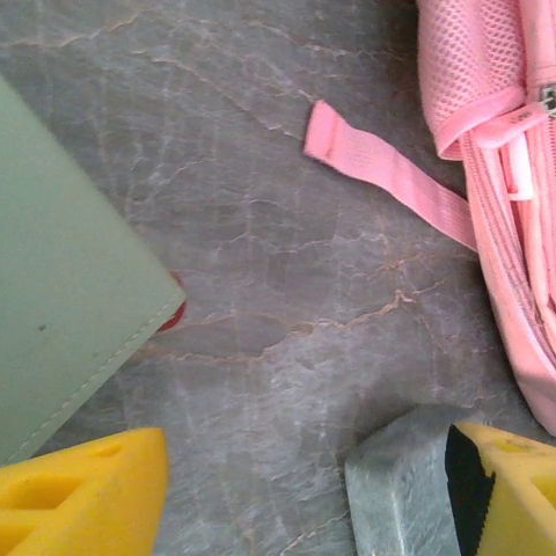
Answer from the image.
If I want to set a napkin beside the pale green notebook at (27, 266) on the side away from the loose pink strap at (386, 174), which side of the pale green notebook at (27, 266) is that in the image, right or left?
left
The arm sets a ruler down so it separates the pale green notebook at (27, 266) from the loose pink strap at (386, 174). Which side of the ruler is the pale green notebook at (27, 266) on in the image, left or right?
left
